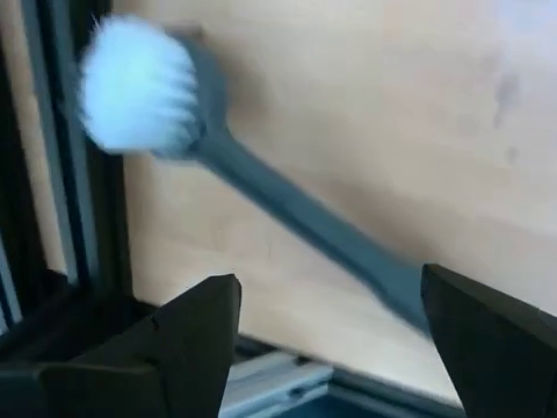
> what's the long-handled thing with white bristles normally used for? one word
scrubbing
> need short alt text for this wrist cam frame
Grey-handled brush on a pale wooden surface
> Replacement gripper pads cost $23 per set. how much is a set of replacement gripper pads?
A set of replacement gripper pads costs $23.
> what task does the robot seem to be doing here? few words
picking up a brush
> the spot at pixel (53, 179) or the grey brush seen at (266, 199) nearer to camera
The grey brush seen at (266, 199) is closer.
